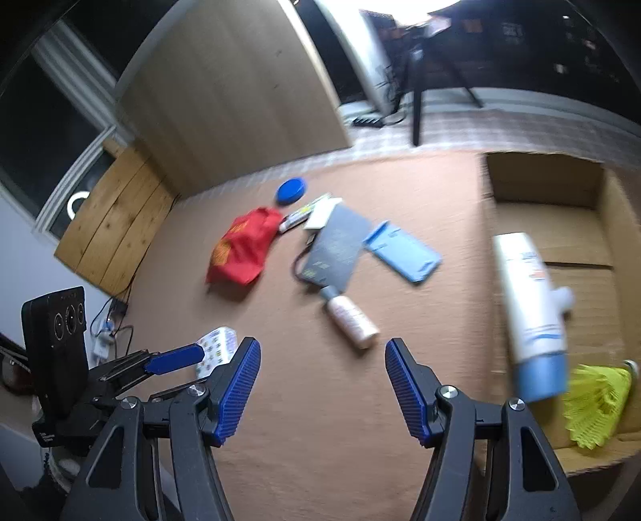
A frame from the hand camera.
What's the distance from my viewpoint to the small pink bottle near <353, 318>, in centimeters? Roughly 21.0 centimeters.
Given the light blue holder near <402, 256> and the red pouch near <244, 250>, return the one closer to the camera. The light blue holder, it seems.
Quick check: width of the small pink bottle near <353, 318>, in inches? Looks like 0.9 inches.
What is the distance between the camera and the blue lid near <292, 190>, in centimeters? The blue lid near <292, 190> sits about 36.3 centimeters away.
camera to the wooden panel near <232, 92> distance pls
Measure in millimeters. Maybe 344 millimeters.
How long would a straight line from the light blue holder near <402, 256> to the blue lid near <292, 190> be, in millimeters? Estimated: 213 millimeters.
